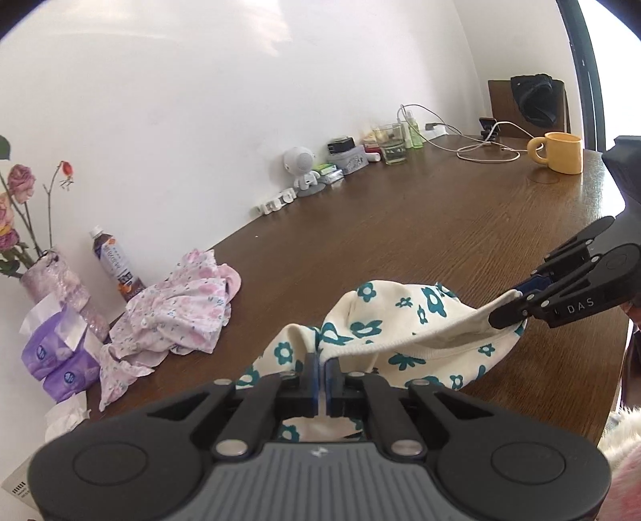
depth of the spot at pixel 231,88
It's 24.3in away.
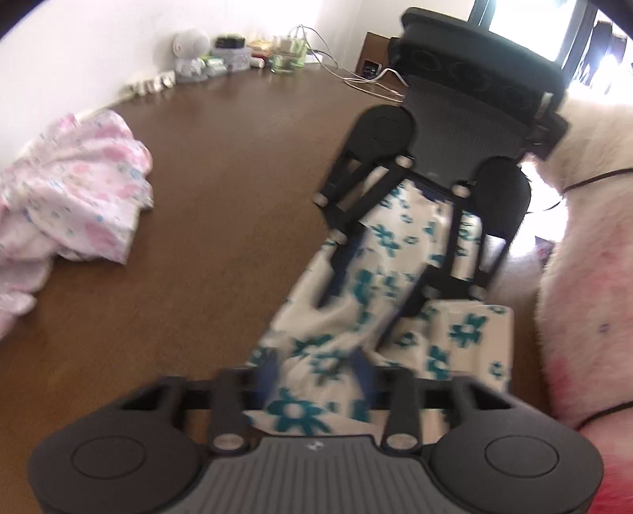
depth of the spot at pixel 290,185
It's 11.7in away.
